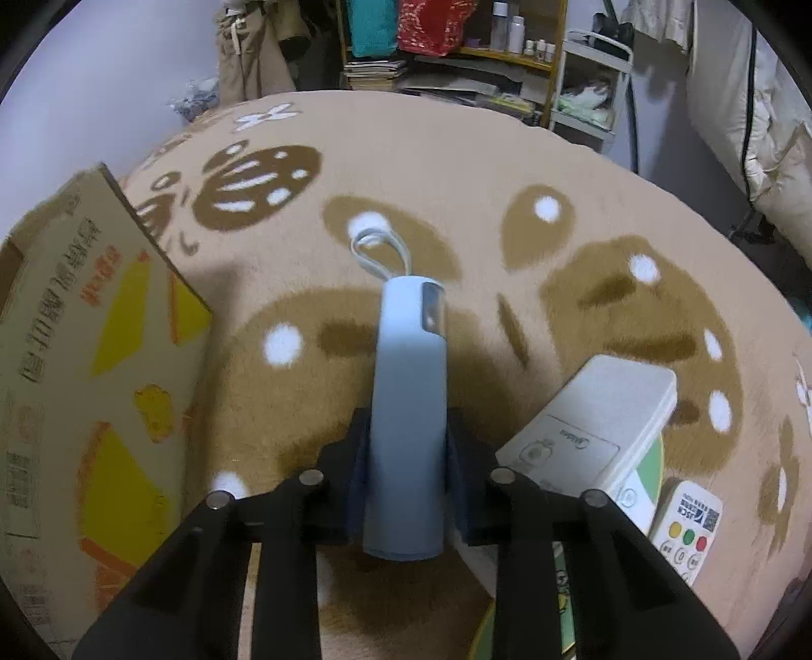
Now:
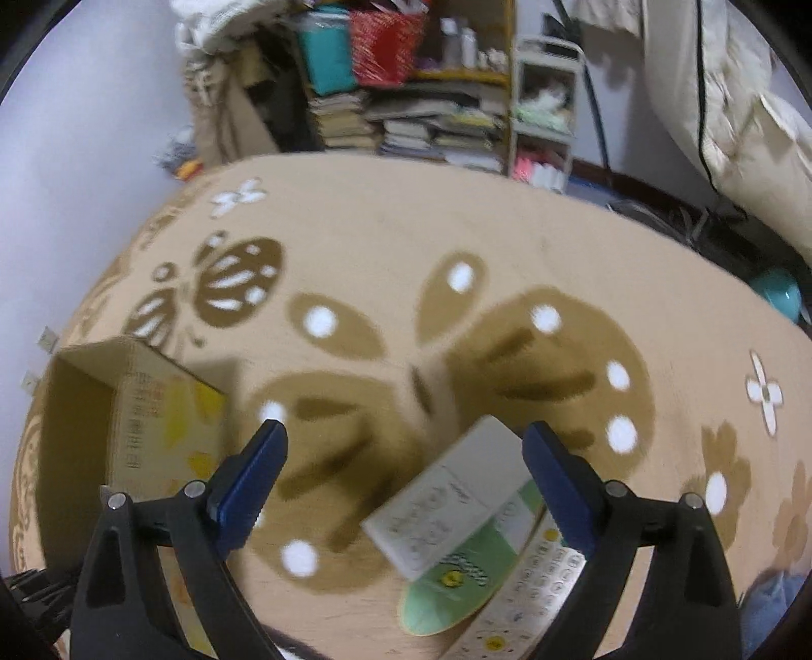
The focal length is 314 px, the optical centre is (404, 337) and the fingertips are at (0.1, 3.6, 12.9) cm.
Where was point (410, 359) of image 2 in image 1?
[495, 285]
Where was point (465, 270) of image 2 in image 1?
[552, 203]
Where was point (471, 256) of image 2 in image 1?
[555, 192]
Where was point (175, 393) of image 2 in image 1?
[137, 276]
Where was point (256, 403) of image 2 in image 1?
[260, 326]
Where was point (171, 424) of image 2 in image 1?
[116, 324]
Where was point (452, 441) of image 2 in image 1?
[557, 391]
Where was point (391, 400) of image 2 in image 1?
[472, 332]
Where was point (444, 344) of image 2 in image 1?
[538, 274]
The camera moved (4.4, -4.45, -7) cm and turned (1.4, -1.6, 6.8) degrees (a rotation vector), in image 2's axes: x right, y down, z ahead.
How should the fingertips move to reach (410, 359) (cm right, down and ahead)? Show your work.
Match in image 1: (495, 285)
Lens distortion: small
Corrected for the turn = (495, 285) rotated by (-1.4, 1.6, -6.8) degrees = (498, 281)
Shift in x = 498 − 410 = 88 px
Pixels from centre = 498 − 404 = 94 px
Depth = (focal length × move right − pixels from centre × move ahead) / shift = (314 × 4.4 − 94 × (-7)) / 88 = (1381.6 − (-658)) / 88 = 2039.6 / 88 = 23.2 cm
Right of the camera = (x − centre x) × depth / focal length = (410 − 404) × 23.2 / 314 = 0.4 cm
Down from the camera = (y − centre y) × depth / focal length = (359 − 337) × 23.2 / 314 = 1.6 cm
From the fingertips = (right, down, depth) − fingertips = (0.4, 1.6, 23.2) − (0.1, 3.6, 12.9) = (0.3, -2.0, 10.3) cm
Would the fingertips close on that exact spot? no
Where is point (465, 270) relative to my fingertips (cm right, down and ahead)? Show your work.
Match in image 1: (552, 203)
Lens distortion: too large to triangulate
Depth by eye ≈ 25.7 cm
Right of the camera ≈ 5.2 cm
Down from the camera ≈ -5.6 cm
From the fingertips = (right, down, depth) − fingertips = (5.2, -5.6, 25.7) − (0.1, 3.6, 12.9) = (5.1, -9.2, 12.8) cm
Would the fingertips close on that exact spot? no
